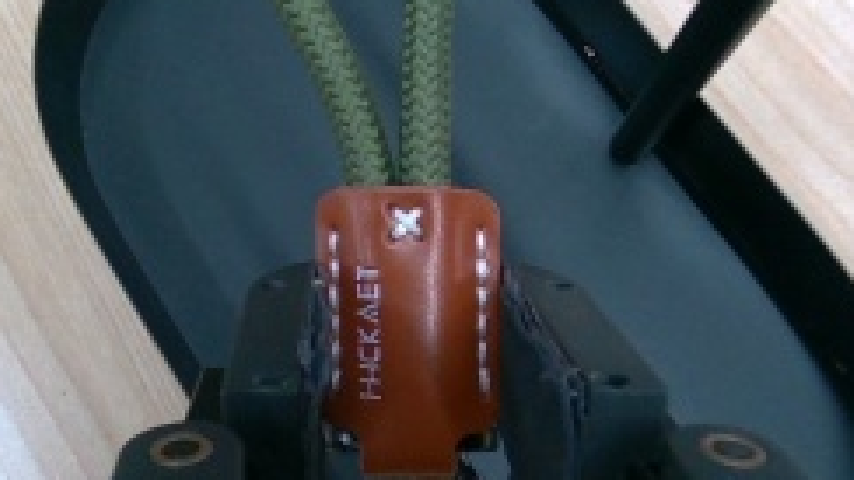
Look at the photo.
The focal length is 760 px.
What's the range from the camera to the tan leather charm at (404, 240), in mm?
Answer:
84
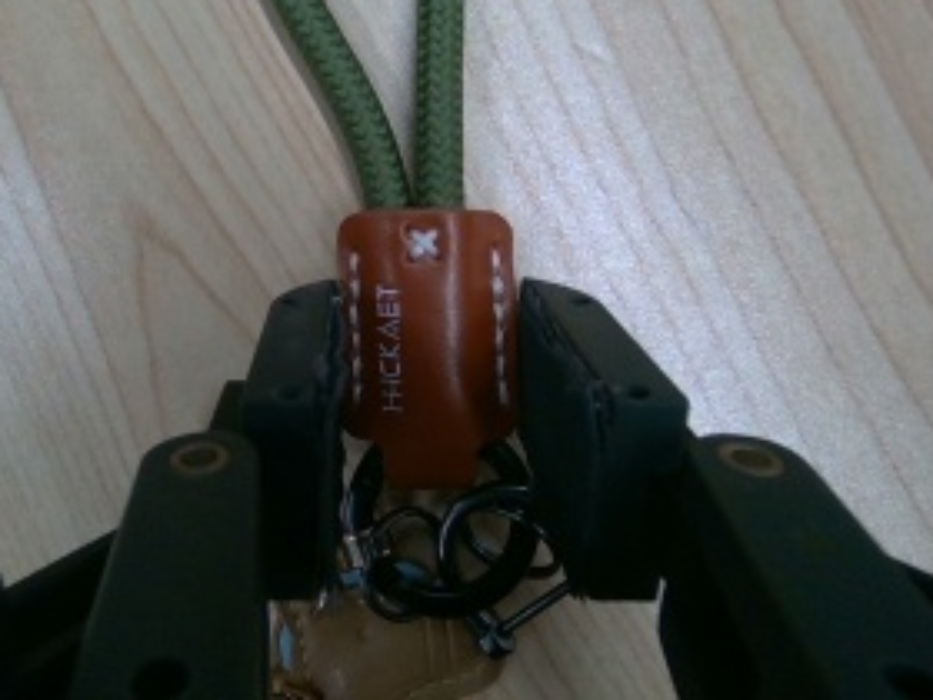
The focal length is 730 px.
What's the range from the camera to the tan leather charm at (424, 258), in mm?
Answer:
85
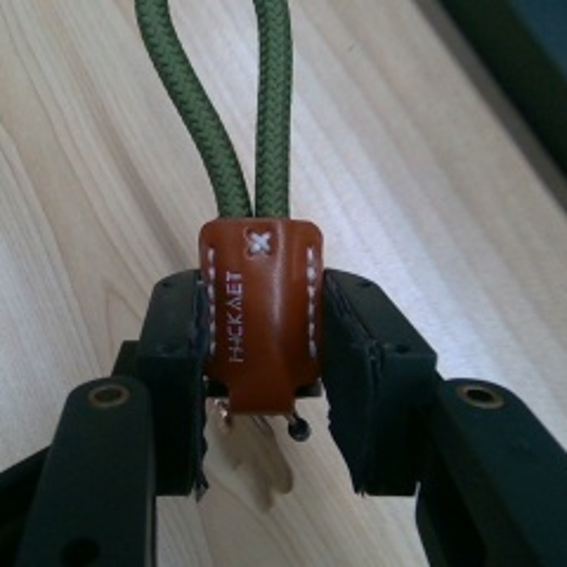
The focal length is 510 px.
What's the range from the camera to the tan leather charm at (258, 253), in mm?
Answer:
84
